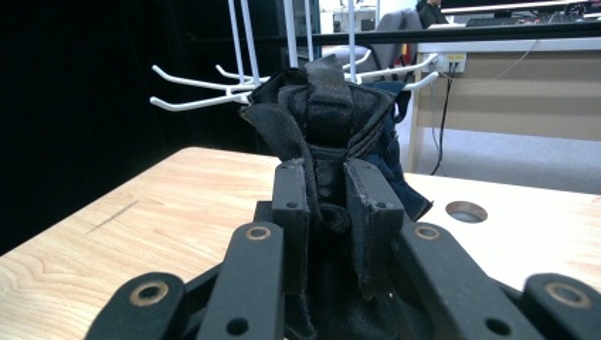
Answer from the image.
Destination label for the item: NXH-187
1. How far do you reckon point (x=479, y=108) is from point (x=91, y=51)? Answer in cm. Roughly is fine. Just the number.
154
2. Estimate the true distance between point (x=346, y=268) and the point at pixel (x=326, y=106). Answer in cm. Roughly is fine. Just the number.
6
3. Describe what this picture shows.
A black two-fingered gripper holds a dark fabric item over a light wooden table, with a white rack with hooks behind it and an office area in the background.
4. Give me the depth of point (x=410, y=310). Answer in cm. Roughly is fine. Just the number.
7
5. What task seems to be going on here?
Handling a dark fabric item near a hook rack
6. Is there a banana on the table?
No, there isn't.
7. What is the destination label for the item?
The destination label is NXH-187.
